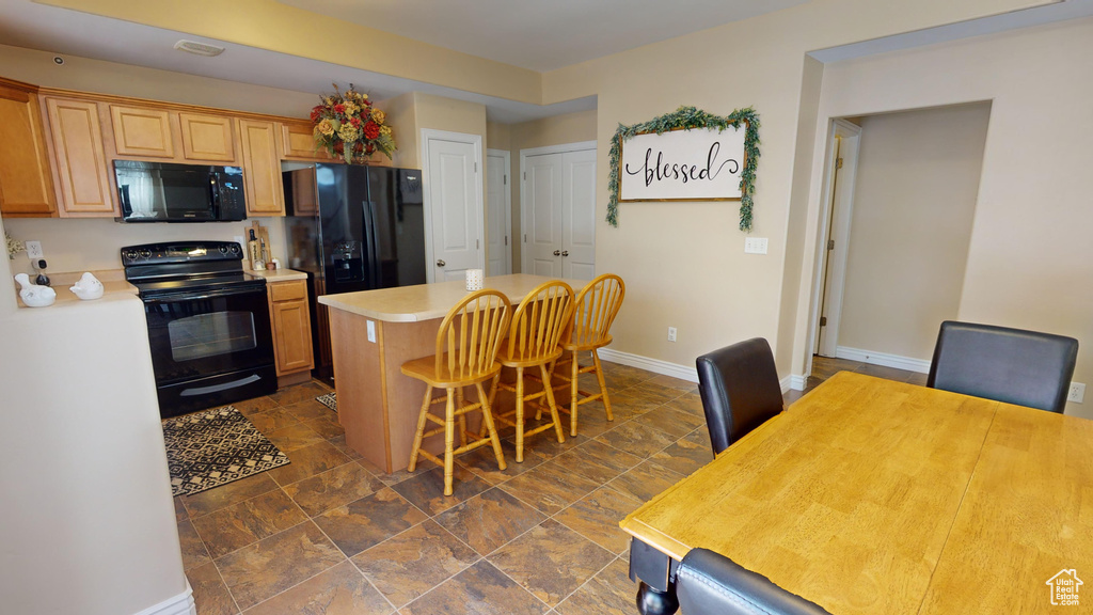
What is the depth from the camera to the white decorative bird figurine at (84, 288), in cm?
148.7
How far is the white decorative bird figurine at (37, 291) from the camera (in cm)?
139.8
